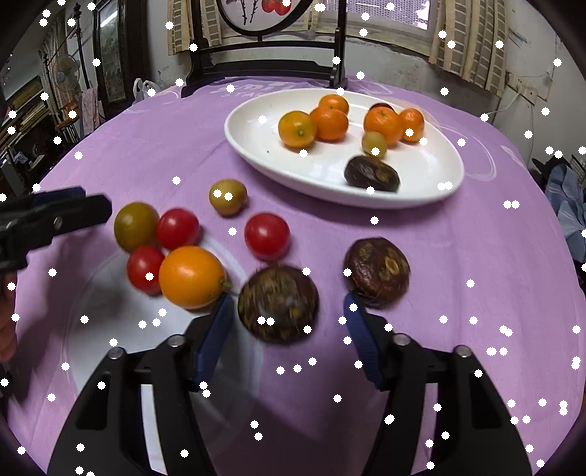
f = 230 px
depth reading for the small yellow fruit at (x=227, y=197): 0.15 m
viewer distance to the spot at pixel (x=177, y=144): 0.24 m
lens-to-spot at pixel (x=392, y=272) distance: 0.11 m
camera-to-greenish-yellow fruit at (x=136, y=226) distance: 0.12 m
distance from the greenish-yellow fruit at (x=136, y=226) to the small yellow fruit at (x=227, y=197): 0.07 m
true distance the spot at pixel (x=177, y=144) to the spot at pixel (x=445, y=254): 0.30 m
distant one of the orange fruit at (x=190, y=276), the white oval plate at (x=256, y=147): The white oval plate
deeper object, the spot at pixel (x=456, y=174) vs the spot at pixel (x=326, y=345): The spot at pixel (x=456, y=174)
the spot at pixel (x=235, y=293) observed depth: 0.13 m
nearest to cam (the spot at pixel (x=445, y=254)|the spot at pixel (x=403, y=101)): The spot at pixel (x=445, y=254)
